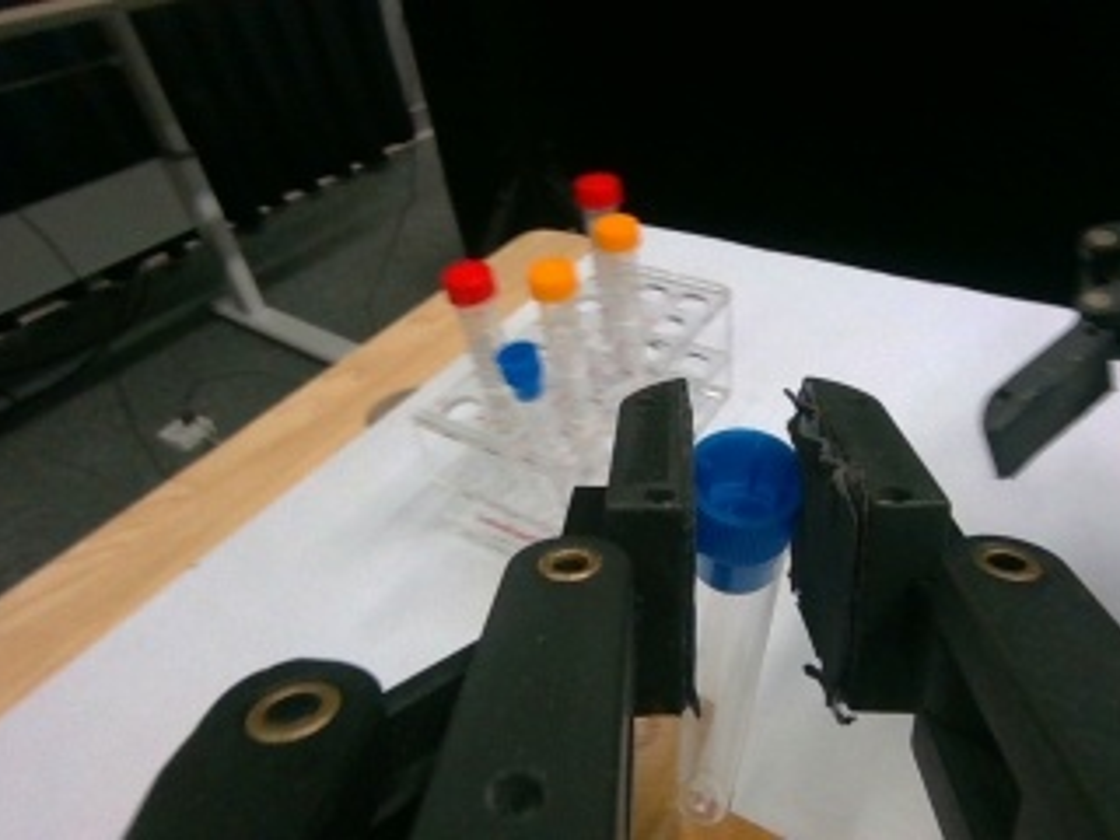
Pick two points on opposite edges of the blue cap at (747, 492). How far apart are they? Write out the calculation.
Physical size ≈ 2.0 cm
Endpoints: (747, 428), (747, 589)
Size in pixels = 589 - 428 = 161 px
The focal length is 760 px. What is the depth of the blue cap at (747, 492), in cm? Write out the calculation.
Distance from the camera = focal length × physical size / size in pixels = 760 × 2.0 / 161 = 9.4 cm
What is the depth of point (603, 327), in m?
0.38
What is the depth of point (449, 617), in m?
0.34
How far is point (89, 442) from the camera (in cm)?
144.5
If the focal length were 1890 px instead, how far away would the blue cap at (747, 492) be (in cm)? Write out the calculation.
Distance from the camera = focal length × physical size / size in pixels = 1890 × 2.0 / 161 = 23.5 cm
